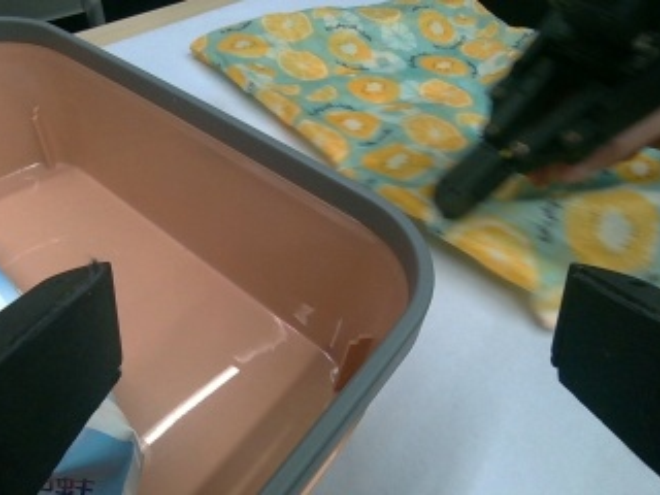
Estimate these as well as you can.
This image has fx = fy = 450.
**Which one is deeper in the image, the point at [25, 460] or the point at [588, 46]?**
The point at [588, 46]

**The point at [34, 246] — depth?**
Roughly 9.0in

**Guess how far the point at [508, 364] is from the lens.**
Roughly 8.8in

**Which of the point at [656, 38] and the point at [38, 126] is at the greater distance from the camera?**
The point at [38, 126]

**what is distance of the point at [401, 446] to the camera**
Roughly 7.4in

**Calculate the distance from the point at [34, 246] to the point at [588, 46].**
Roughly 11.7in

